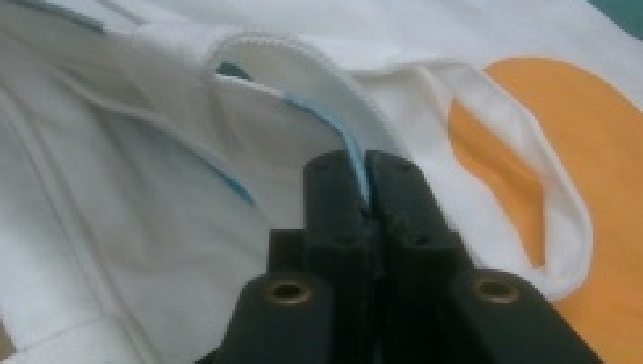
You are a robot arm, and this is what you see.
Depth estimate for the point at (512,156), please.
The point at (512,156) sits 0.273 m from the camera.

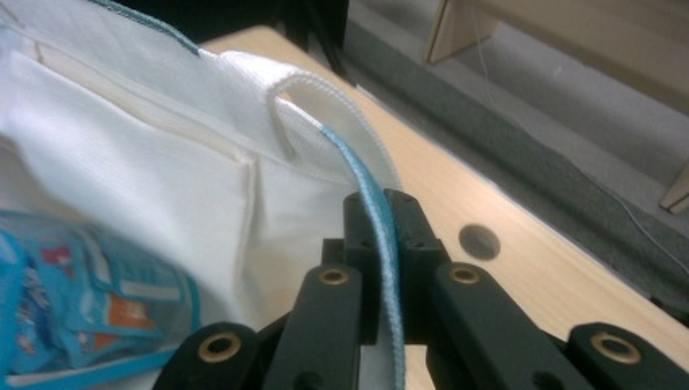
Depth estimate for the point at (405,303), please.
The point at (405,303) sits 0.080 m from the camera.

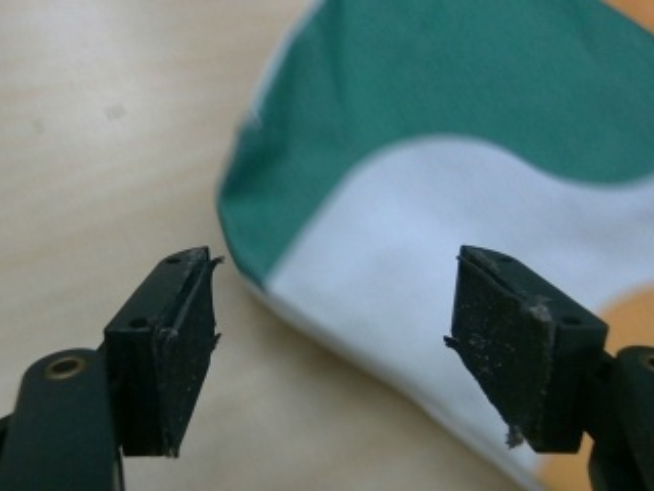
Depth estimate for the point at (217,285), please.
The point at (217,285) sits 0.164 m from the camera.

